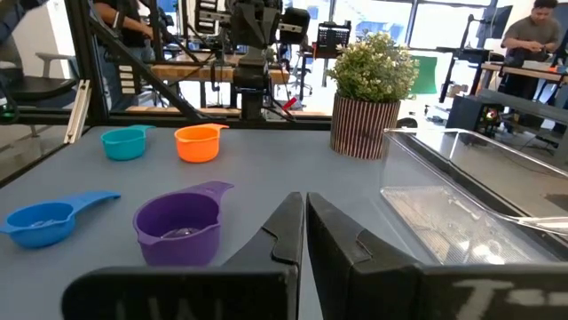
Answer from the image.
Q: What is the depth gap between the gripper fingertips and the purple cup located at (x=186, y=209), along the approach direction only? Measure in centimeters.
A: 18.6 cm
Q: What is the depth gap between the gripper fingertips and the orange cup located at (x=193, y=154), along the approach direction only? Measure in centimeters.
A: 38.0 cm
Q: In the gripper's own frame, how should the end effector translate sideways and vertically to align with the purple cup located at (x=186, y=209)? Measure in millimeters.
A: Left by 115 mm, down by 107 mm
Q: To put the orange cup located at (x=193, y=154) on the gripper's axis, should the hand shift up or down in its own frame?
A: Down
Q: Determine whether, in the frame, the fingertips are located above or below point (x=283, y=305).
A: Above
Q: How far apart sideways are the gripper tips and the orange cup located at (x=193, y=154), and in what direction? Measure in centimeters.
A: Left by 16.2 cm
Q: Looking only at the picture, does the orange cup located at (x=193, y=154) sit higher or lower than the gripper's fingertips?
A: Higher
